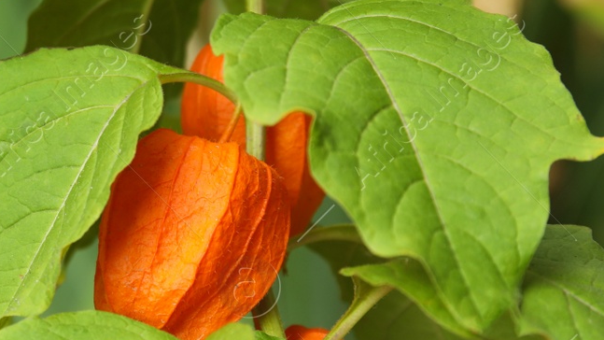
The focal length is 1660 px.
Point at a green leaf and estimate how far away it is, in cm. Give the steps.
Location: (420, 130)
Opposite edges: (226, 16), (542, 229)
Apparent span = sqrt((542 - 226)**2 + (229 - 16)**2) = 381 px
Physical span ~ 6.9 cm
Distance = focal length * physical span / apparent span = 1660 * 6.9 / 381 = 30.1 cm
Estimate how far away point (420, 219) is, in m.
0.29
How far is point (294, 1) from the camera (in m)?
0.41
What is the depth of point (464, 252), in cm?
29.3
